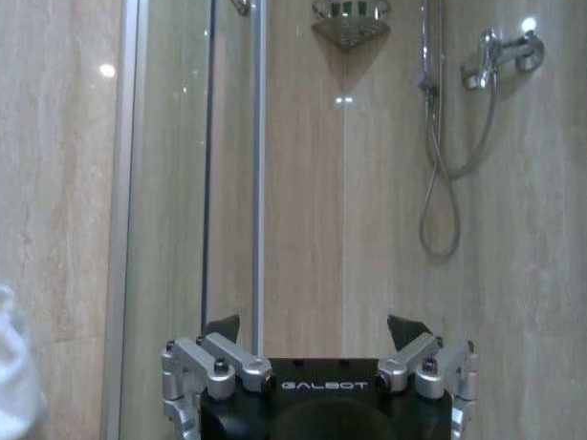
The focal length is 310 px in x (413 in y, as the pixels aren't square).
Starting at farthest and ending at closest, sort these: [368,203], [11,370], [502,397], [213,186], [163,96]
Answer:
[368,203], [502,397], [163,96], [11,370], [213,186]

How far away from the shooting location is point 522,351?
824mm

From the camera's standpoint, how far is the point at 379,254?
1.15 metres

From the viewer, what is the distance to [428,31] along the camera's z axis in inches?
41.49

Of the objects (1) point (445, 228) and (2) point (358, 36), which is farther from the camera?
(2) point (358, 36)

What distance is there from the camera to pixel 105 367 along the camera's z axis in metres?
0.67

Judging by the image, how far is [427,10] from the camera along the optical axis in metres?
1.06

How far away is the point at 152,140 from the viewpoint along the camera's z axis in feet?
2.46

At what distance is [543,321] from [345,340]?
632mm

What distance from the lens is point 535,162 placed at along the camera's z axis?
839mm

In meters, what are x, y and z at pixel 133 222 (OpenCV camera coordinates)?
(-0.359, 0.005, 0.705)

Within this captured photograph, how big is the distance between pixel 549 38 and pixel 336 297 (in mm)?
891

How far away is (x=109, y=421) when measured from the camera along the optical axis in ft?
2.14

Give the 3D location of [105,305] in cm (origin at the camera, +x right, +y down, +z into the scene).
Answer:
(-41.2, 14.2, 68.8)

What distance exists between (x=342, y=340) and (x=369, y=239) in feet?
1.05

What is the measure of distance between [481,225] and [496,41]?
0.39 metres

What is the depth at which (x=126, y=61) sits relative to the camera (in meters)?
0.72

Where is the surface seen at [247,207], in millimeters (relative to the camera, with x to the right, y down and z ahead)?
(-62, -13, 425)

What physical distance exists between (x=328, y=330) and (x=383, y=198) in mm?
433

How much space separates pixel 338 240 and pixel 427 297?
37.8cm

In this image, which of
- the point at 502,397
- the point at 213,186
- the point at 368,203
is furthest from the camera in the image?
the point at 368,203

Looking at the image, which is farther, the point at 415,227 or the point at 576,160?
the point at 415,227

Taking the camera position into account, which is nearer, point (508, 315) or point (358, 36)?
point (508, 315)
